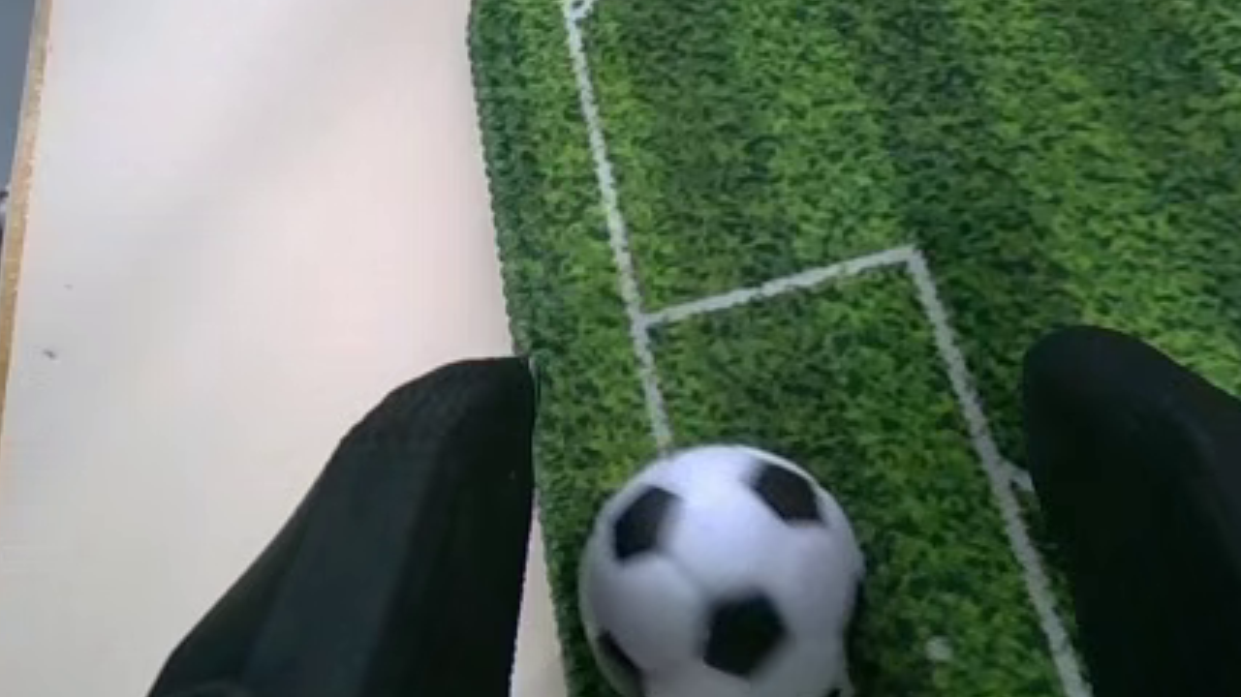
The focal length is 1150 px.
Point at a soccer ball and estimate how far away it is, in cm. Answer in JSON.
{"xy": [722, 585], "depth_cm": 9.1}
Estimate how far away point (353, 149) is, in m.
0.141
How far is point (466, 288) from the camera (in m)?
0.129
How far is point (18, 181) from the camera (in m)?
0.142
